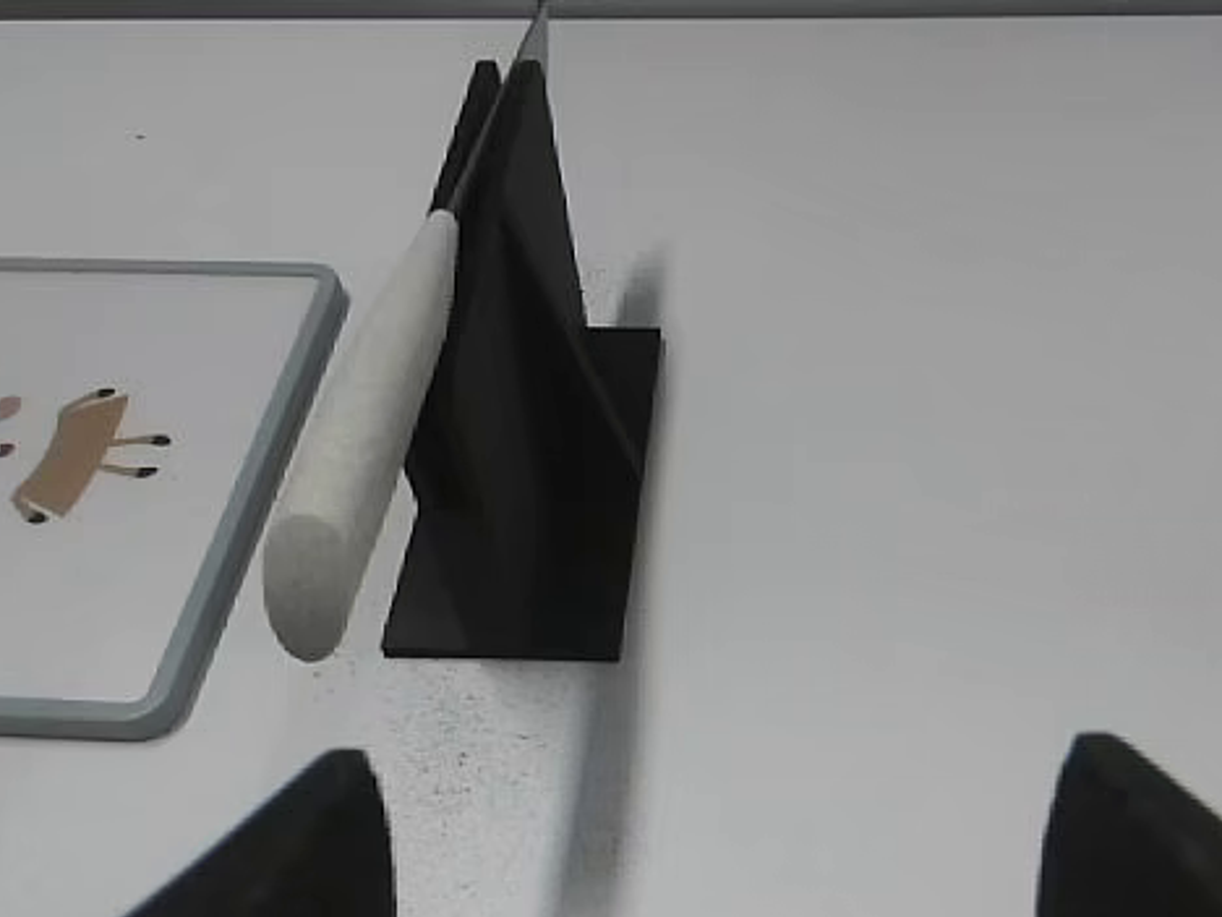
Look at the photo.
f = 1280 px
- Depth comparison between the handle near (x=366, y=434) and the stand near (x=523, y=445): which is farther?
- That would be the stand.
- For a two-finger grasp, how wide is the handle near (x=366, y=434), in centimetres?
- About 2.2cm.
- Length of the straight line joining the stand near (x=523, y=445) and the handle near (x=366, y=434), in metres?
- That's roughly 0.121m.
